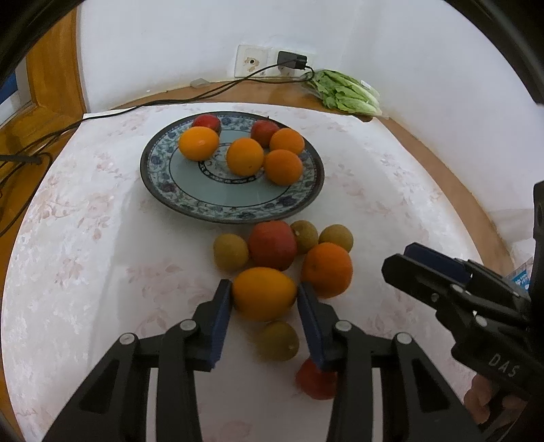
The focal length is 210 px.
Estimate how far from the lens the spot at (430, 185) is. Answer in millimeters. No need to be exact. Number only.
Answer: 267
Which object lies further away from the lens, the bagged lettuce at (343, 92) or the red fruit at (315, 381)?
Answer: bagged lettuce
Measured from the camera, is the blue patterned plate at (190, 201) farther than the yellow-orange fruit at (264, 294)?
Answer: Yes.
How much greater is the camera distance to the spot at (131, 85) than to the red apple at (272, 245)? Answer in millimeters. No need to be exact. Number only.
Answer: 135
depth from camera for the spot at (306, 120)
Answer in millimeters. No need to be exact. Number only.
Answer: 299
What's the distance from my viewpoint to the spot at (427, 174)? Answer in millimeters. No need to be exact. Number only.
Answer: 284
